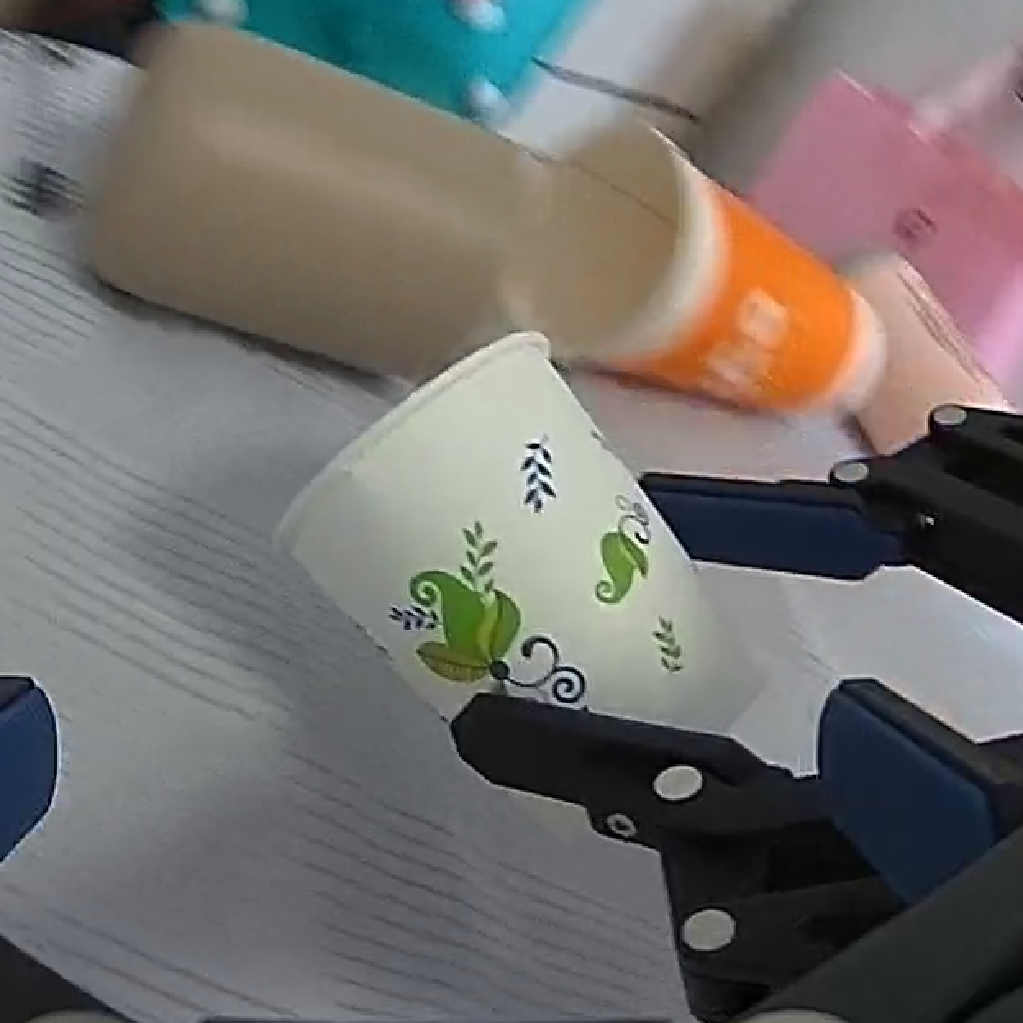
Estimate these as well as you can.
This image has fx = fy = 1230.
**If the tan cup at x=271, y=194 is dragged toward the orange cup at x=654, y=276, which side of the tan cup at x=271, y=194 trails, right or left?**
left

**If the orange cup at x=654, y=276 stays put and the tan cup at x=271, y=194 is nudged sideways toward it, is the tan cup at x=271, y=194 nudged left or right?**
right

